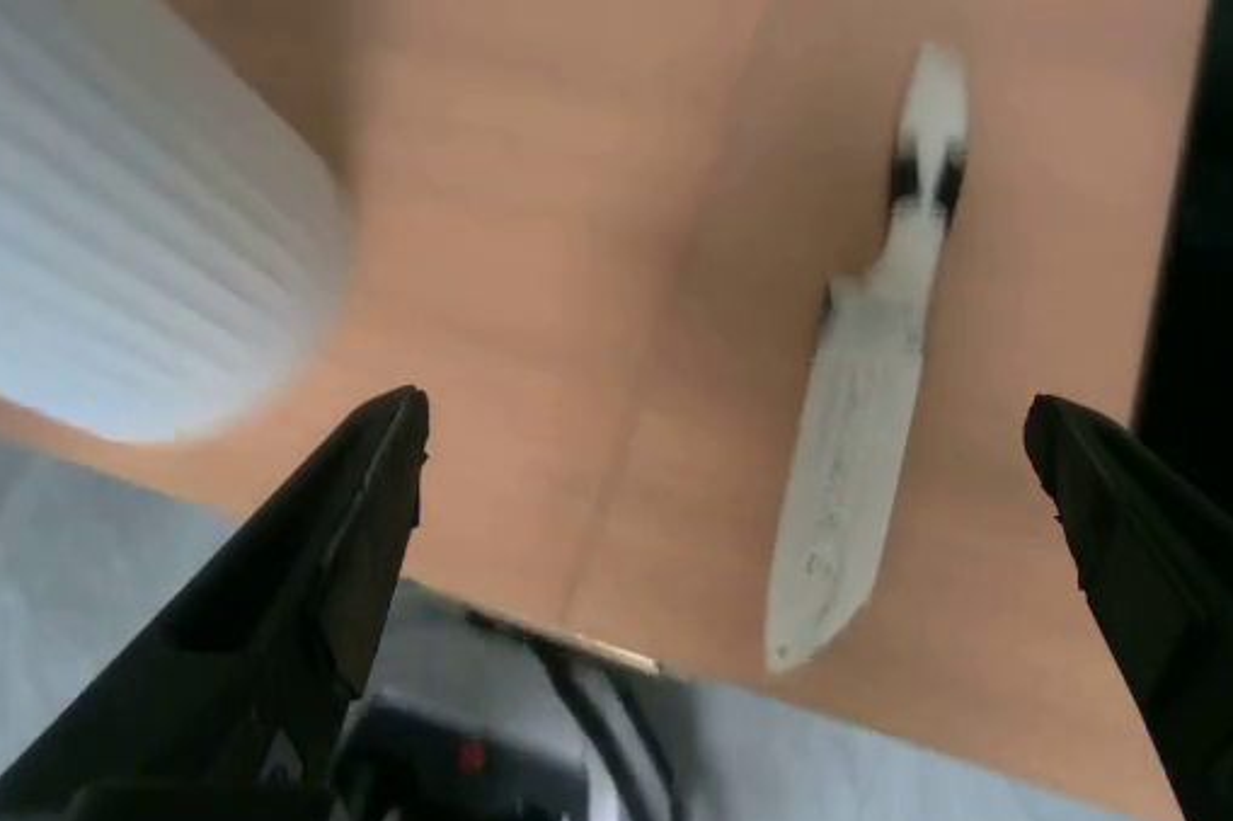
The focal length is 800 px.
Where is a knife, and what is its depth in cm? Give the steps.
Position in the image: (868, 461)
Opposite edges: (814, 352), (920, 375)
Size in pixels = √((920 - 814)² + (375 - 352)²) = 108 px
Actual size ≈ 4.5 cm
Distance = focal length · actual size / size in pixels = 800 · 4.5 / 108 = 33.3 cm
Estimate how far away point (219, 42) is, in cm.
41.9
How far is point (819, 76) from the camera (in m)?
0.388
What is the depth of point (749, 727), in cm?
104.2
